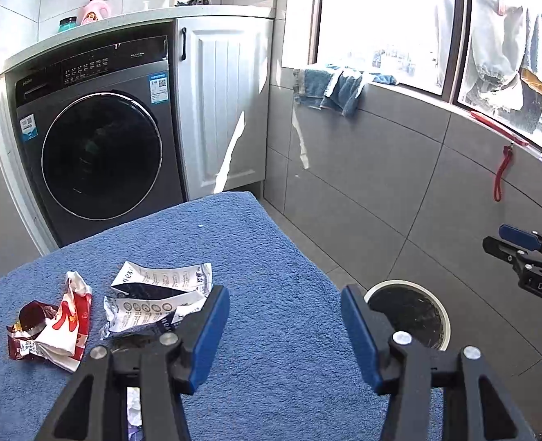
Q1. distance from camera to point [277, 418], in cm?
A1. 18.8

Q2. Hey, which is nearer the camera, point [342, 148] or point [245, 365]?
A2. point [245, 365]

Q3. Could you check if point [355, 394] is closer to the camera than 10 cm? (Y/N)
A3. N.

